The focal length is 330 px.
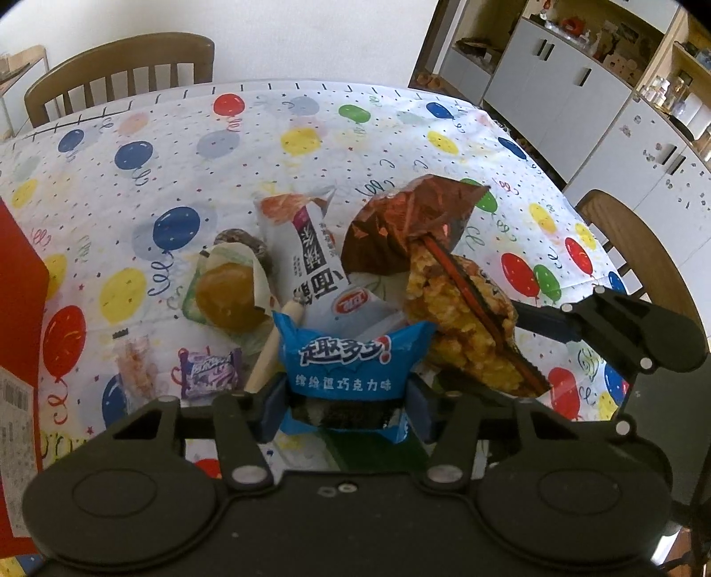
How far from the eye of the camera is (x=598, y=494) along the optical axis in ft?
0.143

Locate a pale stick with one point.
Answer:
(276, 346)

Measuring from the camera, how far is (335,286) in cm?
17.4

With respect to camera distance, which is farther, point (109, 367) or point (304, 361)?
point (109, 367)

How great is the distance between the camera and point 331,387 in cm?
13.0

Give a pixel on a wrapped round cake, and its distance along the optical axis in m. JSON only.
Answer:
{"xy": [231, 298], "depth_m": 0.172}

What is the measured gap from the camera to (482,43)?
1.886 meters

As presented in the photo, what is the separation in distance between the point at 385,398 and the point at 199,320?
4.98 inches

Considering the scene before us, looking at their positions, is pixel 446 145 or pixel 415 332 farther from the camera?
pixel 446 145

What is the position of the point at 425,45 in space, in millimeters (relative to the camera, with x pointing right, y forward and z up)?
(646, 2137, 2184)

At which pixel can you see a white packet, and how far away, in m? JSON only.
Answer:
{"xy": [311, 266], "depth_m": 0.181}

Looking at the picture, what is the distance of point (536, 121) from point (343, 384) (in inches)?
90.41

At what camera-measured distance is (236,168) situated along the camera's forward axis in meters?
0.267

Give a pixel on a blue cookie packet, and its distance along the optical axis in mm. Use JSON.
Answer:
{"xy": [351, 364], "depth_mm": 130}

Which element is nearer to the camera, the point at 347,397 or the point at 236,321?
the point at 347,397

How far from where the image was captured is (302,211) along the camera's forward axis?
0.185 m

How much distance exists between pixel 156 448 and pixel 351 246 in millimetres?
164

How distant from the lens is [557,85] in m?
1.388

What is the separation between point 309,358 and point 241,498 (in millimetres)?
80

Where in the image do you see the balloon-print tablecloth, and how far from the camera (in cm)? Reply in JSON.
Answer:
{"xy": [133, 147], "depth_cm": 26.1}

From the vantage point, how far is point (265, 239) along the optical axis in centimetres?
20.8

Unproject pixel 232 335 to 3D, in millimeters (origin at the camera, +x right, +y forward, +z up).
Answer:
(-70, 190, -20)

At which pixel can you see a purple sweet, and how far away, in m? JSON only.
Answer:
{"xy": [209, 371], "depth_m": 0.173}
